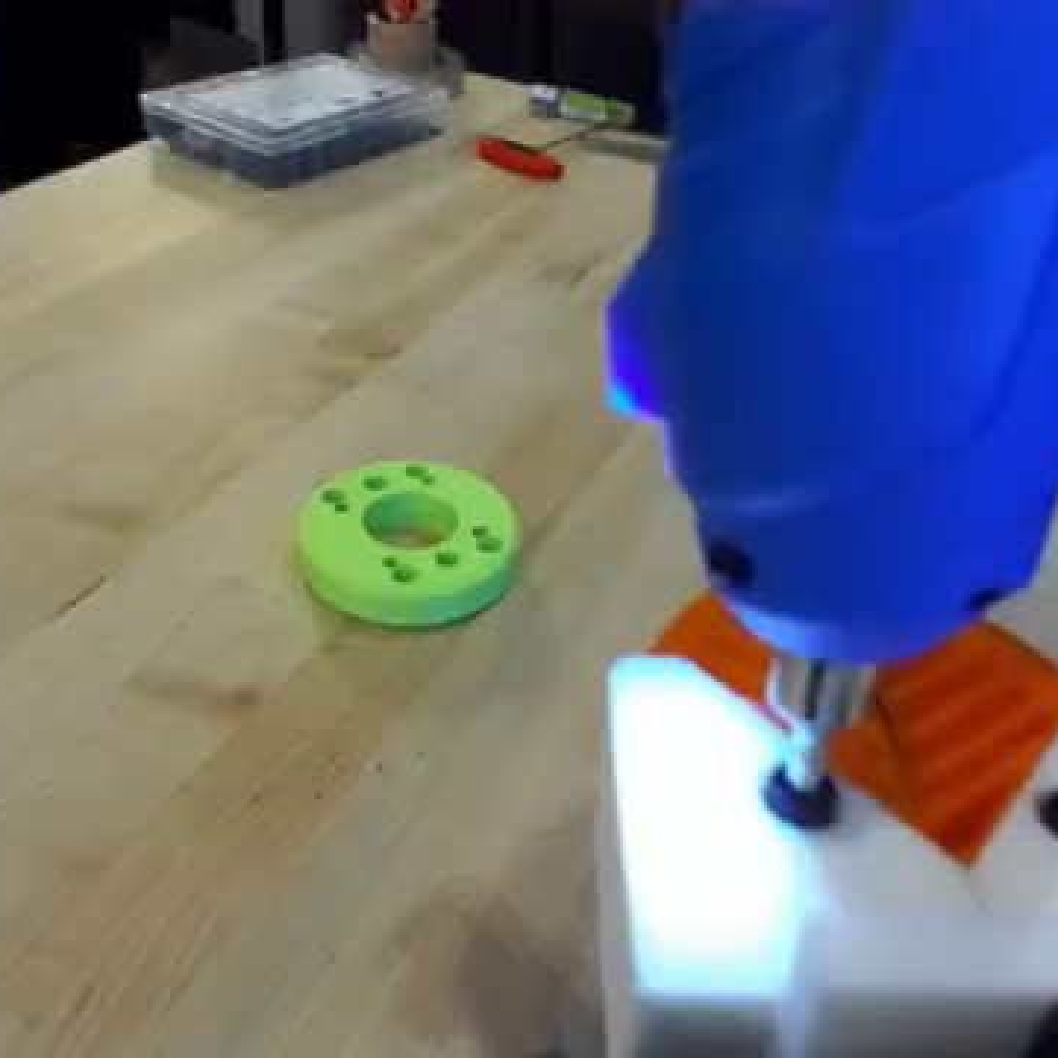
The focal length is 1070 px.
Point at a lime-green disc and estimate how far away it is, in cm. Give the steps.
Pixel: (404, 527)
Opposite edges: (298, 543), (518, 543)
Size in pixels = 518 − 298 = 220 px
Actual size ≈ 8.6 cm
Distance from the camera = focal length × actual size ÷ size in pixels = 1070 × 8.6 ÷ 220 = 41.8 cm
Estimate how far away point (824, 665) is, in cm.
12.0
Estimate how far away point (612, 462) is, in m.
0.518
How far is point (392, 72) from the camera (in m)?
0.888
